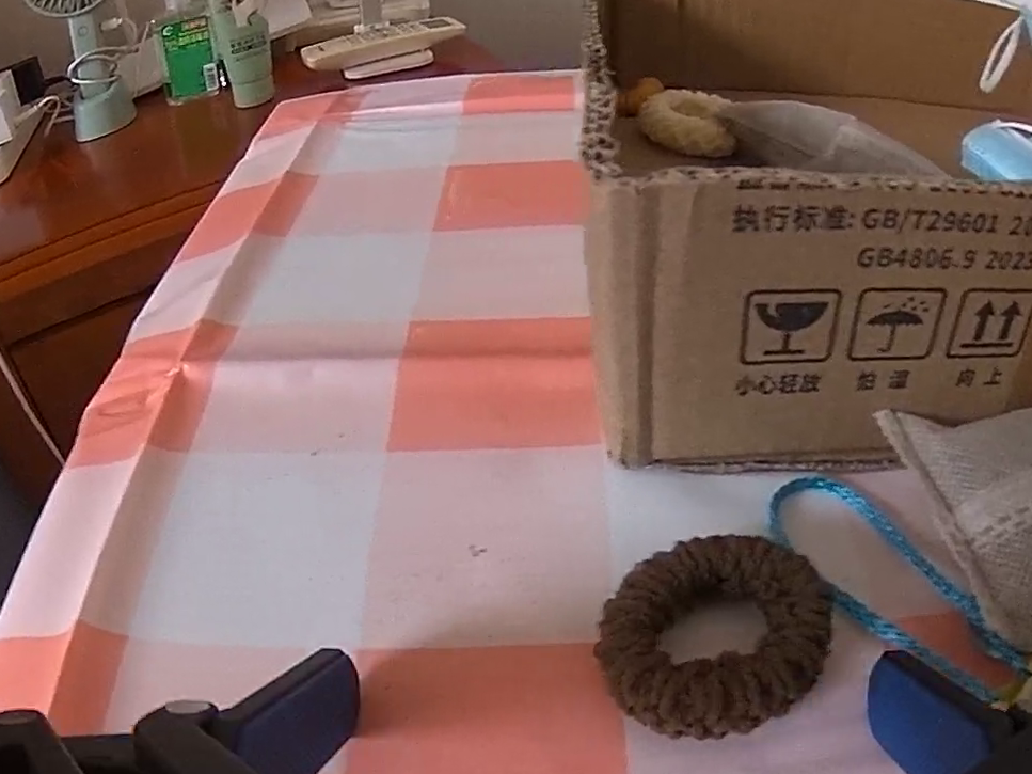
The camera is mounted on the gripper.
To grasp the brown scrunchie, the gripper must open about 5 cm.
Between the brown scrunchie and the grey pouch at 798,135, the nearer to the camera turns out to be the brown scrunchie.
